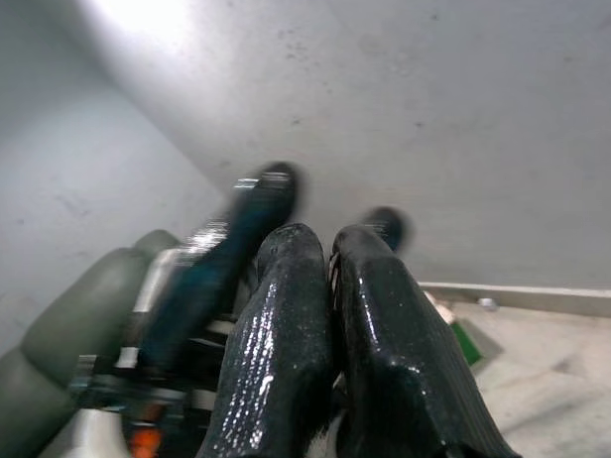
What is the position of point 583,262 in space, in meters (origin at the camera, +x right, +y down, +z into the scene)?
(0.611, 0.073, 0.871)

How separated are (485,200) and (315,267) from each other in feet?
3.080

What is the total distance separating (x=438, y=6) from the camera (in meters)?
0.702

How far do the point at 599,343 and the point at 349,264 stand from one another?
3.547ft

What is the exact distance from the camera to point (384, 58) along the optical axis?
0.835 m

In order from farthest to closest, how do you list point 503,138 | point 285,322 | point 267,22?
1. point 267,22
2. point 503,138
3. point 285,322

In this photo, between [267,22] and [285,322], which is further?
[267,22]

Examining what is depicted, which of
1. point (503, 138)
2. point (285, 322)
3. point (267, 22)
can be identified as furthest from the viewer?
point (267, 22)

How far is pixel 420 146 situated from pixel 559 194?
1.002 ft

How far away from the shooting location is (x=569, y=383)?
885 mm

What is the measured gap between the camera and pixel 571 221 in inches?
32.63

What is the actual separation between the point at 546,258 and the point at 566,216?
0.439ft

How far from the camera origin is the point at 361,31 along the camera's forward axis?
2.706 ft

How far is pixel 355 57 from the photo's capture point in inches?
34.30

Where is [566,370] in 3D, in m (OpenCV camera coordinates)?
(0.592, 0.320, 0.903)

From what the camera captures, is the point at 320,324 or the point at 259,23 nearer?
the point at 320,324

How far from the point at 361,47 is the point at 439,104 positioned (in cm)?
20.8

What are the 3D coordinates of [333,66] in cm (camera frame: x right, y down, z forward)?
(6.6, -37.9, 92.7)

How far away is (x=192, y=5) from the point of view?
1107 mm

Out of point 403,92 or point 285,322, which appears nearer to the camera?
point 285,322

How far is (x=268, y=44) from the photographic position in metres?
1.015

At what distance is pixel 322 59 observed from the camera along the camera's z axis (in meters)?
0.934
